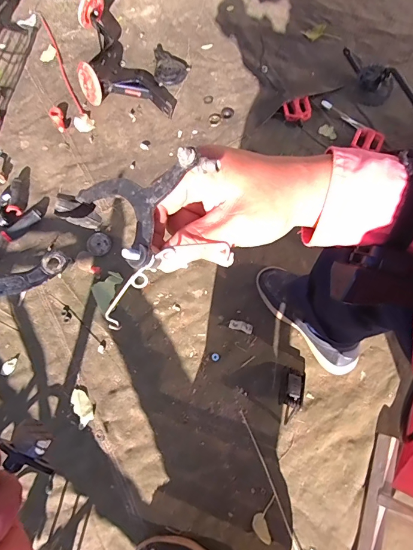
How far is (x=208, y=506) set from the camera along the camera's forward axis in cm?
67.5

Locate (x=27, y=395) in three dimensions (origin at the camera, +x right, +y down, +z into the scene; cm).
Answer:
(-37.6, 25.4, 75.8)

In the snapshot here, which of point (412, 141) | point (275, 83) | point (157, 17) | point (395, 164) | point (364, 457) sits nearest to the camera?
point (395, 164)

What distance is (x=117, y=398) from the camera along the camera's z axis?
0.75 m

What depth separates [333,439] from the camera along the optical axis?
691 millimetres

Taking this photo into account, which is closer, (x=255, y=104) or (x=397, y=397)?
(x=397, y=397)

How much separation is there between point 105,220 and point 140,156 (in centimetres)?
21.0

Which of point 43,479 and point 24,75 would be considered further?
point 24,75

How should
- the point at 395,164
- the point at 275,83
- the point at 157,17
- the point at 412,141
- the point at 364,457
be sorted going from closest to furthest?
1. the point at 395,164
2. the point at 364,457
3. the point at 412,141
4. the point at 275,83
5. the point at 157,17

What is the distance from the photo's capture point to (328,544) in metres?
0.65

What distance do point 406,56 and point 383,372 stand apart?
91.5 centimetres

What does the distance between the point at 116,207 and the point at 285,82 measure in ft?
2.03

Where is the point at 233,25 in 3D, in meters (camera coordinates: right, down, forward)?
(0.088, -0.806, 1.161)

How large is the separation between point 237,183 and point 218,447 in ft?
2.05

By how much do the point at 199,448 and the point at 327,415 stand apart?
0.852ft

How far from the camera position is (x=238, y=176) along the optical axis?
0.23 meters

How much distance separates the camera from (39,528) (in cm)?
66.7

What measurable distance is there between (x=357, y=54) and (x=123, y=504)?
130.5 cm

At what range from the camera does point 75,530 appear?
2.195ft

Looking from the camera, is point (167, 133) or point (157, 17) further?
point (157, 17)

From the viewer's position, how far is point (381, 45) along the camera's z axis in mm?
1077

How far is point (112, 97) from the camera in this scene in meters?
1.04

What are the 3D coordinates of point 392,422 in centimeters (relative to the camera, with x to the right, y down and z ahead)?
(35.9, 28.4, 69.4)
